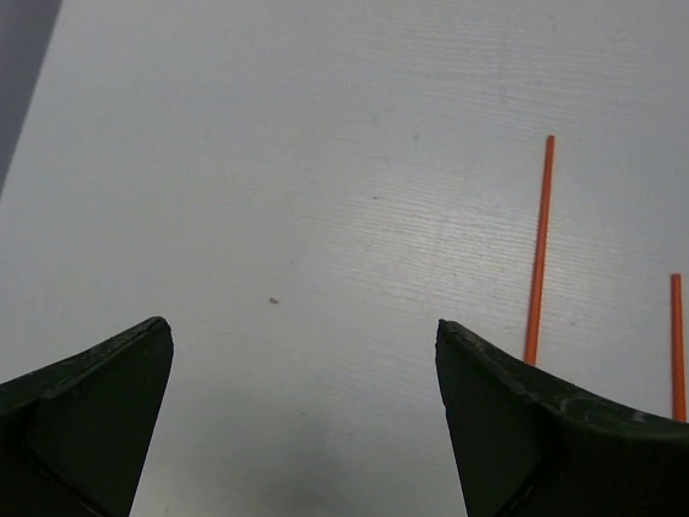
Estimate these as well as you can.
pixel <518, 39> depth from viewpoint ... 13.4 inches
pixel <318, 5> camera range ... 14.4 inches
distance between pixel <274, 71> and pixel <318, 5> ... 2.4 inches
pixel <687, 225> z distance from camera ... 12.1 inches
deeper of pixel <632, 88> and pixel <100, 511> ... Pixel <632, 88>
